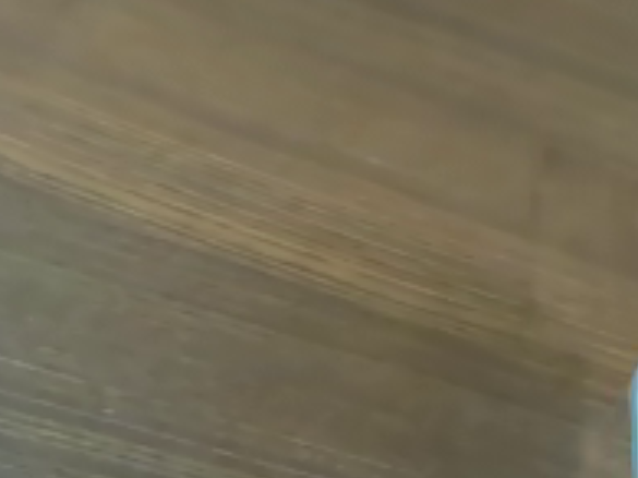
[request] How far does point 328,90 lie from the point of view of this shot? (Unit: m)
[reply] 0.353 meters
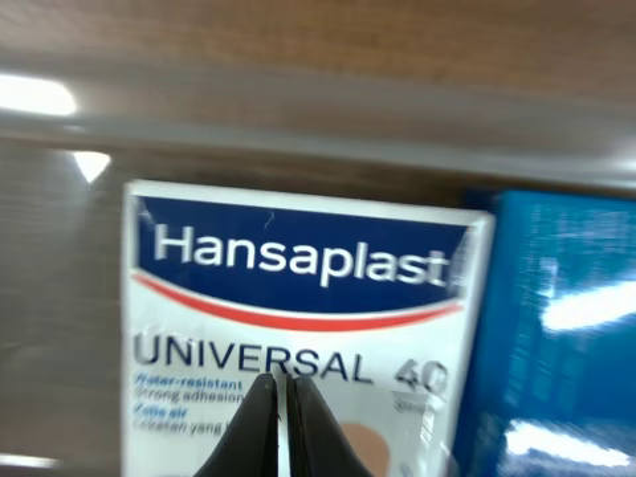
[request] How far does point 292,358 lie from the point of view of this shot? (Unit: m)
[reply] 0.102 meters
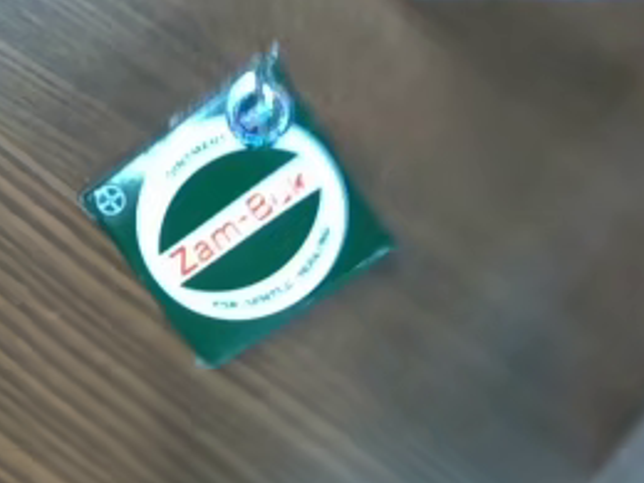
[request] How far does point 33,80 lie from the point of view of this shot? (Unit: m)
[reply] 0.222 meters
